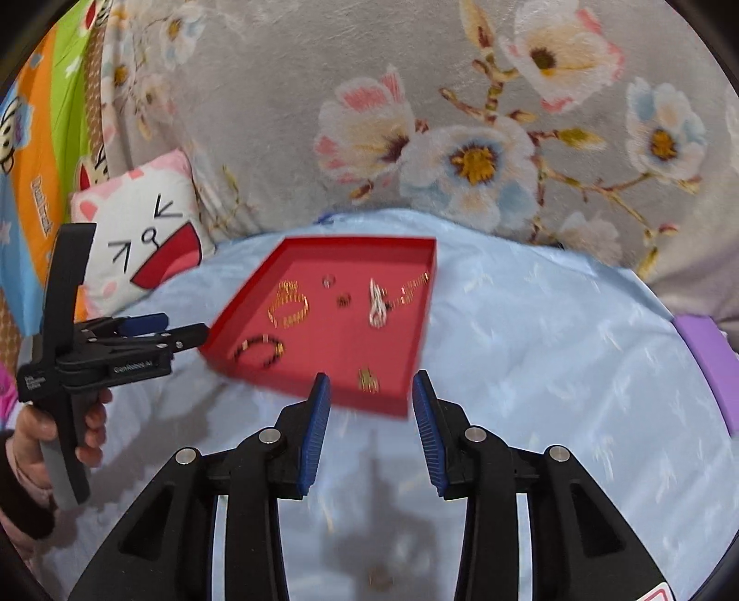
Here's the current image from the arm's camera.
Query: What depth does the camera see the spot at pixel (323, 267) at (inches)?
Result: about 17.5 inches
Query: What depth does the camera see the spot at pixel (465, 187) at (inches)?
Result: about 15.3 inches
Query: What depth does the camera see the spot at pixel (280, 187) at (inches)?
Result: about 19.7 inches
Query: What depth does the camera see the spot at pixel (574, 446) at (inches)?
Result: about 7.6 inches
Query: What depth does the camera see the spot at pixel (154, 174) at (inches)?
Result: about 18.6 inches
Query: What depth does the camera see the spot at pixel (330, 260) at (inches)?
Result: about 17.8 inches
